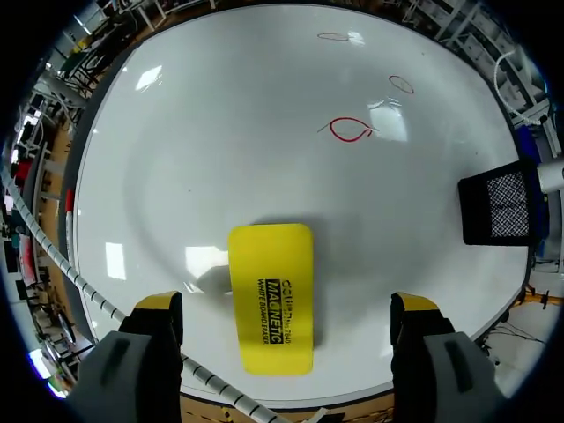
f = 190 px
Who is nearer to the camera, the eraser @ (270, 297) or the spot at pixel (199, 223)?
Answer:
The eraser @ (270, 297).
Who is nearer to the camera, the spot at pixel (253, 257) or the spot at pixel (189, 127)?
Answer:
The spot at pixel (253, 257).
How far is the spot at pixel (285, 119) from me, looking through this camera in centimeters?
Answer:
13.8 cm.
